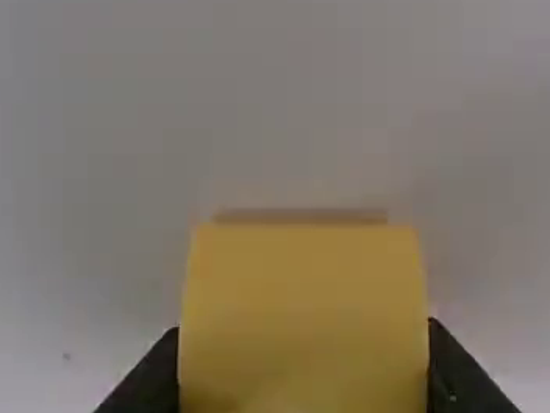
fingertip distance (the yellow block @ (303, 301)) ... 2.2 cm
